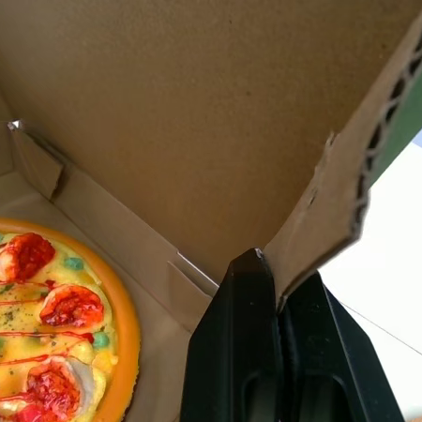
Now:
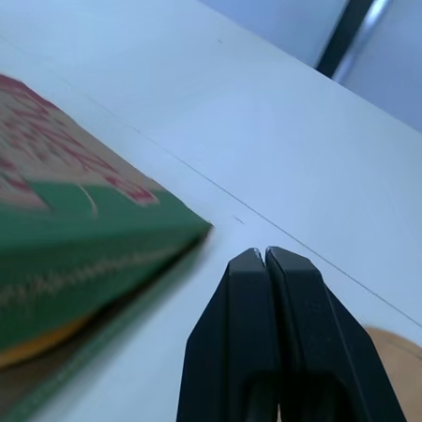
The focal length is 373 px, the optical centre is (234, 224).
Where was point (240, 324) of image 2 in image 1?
on the gripper
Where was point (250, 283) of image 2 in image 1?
on the gripper
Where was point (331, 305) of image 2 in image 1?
on the gripper
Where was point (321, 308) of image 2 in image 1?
on the gripper
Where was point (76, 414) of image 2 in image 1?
out of view
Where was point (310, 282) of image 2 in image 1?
on the gripper
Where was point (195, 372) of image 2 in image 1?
on the gripper
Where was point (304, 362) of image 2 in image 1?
on the gripper
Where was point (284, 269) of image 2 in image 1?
on the gripper
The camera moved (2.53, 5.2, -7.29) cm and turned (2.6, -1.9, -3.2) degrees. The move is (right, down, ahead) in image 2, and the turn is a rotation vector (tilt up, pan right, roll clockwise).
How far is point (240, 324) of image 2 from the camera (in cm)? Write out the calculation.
In image 1: it moves with the camera, so can't triangulate
Depth by eye ~ 6.5 cm
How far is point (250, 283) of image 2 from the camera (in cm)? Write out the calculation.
In image 1: it moves with the camera, so can't triangulate
Depth by eye ~ 7.3 cm
